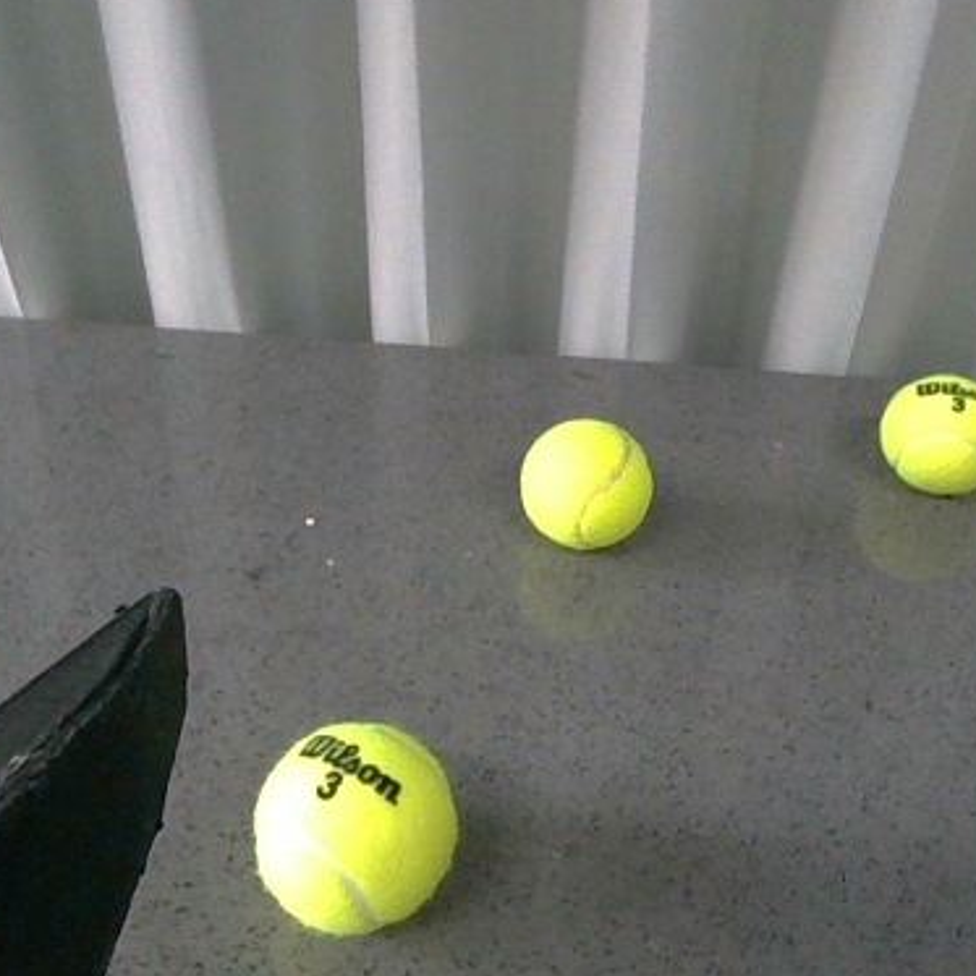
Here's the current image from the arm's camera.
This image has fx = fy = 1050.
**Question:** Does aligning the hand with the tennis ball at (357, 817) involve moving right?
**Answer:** no

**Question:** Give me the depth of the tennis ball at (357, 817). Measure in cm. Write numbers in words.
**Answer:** thirty-three centimetres

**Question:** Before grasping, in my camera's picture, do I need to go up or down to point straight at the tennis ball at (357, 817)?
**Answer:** down

